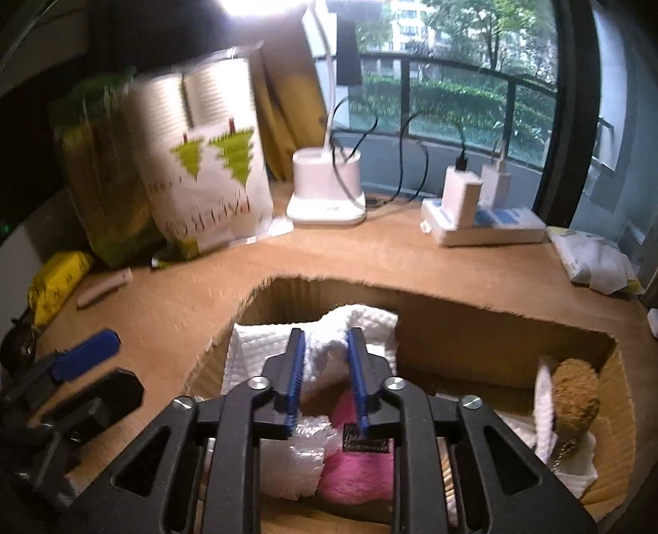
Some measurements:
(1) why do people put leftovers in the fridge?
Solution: the cold slows down bacteria so the food stays good longer.
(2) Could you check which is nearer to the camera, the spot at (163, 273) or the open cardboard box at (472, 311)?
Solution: The open cardboard box at (472, 311)
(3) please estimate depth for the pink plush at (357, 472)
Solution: Approx. 3.6 inches
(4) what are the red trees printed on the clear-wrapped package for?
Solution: the trees printed on that package are actually green, not red.
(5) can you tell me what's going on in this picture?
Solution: a black gripper with blue tips is reaching over an open cardboard box holding white cloths and a fuzzy pink item, on a wooden table near a window.
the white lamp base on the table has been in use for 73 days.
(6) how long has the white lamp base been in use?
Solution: 73 days
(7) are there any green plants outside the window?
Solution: yes, there's greenery outside the window.
